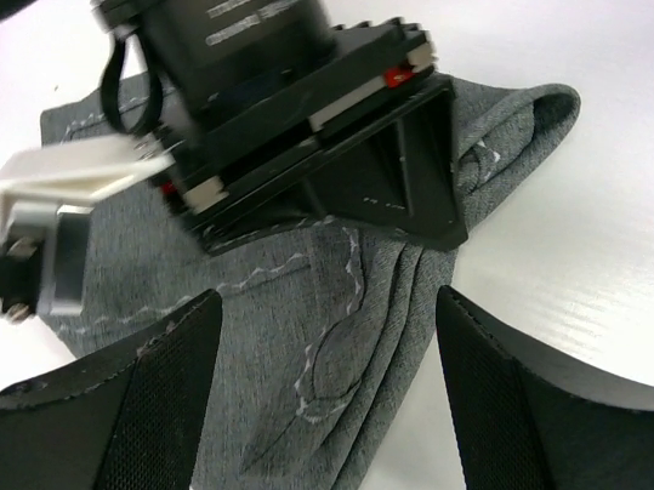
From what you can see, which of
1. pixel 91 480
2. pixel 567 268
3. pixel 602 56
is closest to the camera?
pixel 91 480

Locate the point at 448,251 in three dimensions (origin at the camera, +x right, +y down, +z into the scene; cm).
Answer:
(5.7, 0.3, 22.3)

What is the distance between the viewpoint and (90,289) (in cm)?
29.3

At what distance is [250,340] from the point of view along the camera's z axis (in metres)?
0.24

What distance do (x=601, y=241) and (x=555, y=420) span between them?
0.534 feet

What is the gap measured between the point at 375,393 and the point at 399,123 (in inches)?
4.68

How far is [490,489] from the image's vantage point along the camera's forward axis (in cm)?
9.9

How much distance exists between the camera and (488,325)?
115 mm

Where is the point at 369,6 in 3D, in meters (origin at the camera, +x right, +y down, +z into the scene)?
(0.027, -0.153, 0.301)

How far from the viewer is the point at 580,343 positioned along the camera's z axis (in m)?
0.20

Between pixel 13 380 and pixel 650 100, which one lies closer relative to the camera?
pixel 650 100

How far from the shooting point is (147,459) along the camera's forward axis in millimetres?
92

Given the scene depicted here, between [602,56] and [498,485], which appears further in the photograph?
[602,56]

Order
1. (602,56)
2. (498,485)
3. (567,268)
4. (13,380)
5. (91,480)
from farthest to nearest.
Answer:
(13,380)
(602,56)
(567,268)
(498,485)
(91,480)

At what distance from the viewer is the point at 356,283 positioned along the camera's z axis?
22.9 cm

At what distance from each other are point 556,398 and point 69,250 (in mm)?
135

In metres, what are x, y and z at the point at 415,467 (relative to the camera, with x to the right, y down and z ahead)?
(0.038, 0.095, 0.202)

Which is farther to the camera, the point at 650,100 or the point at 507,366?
the point at 650,100

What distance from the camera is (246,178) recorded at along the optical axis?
0.454 ft

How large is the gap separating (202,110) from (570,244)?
0.544 feet

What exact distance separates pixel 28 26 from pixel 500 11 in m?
0.44

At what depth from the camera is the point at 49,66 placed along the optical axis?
1.358 feet

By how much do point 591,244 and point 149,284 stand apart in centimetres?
23.3
